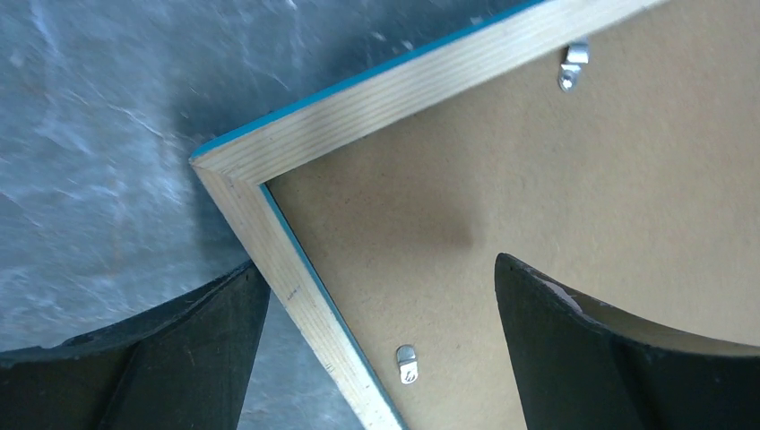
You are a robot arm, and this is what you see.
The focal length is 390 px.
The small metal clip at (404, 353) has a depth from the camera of 17.9 cm.
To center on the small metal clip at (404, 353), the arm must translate right.
